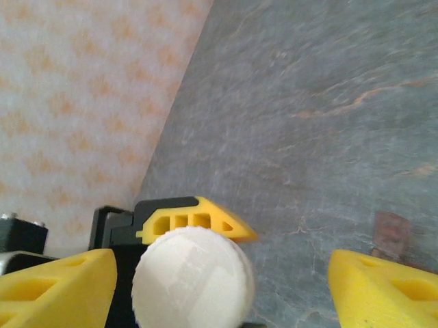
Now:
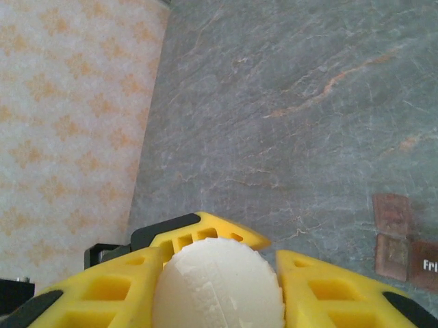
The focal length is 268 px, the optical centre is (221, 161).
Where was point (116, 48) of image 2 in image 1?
[159, 17]
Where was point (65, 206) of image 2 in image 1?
[86, 160]
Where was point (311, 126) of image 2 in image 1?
[334, 134]
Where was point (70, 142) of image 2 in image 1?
[100, 101]
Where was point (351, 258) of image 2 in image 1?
hidden
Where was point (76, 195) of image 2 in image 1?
[97, 152]
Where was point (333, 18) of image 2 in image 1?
[380, 32]
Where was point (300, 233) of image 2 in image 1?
[300, 231]
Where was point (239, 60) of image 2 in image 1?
[277, 54]
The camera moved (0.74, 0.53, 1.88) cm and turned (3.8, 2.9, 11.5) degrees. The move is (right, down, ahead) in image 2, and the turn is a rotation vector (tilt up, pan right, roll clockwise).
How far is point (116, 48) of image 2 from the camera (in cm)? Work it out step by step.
Same point in image 1: (159, 17)
Lens distortion: small
With the camera's turn undone = (159, 17) rotated by (-3.8, -2.9, -11.5) degrees = (121, 53)
Disparity in x = 121 - 116 = 5 px, too small to triangulate
Estimated depth ≈ 65.2 cm
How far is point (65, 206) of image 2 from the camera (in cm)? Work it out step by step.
Same point in image 1: (86, 160)
Lens distortion: small
With the camera's turn undone = (86, 160) rotated by (-3.8, -2.9, -11.5) degrees = (72, 207)
Disparity in x = 72 - 65 = 7 px, too small to triangulate
Estimated depth ≈ 61.3 cm
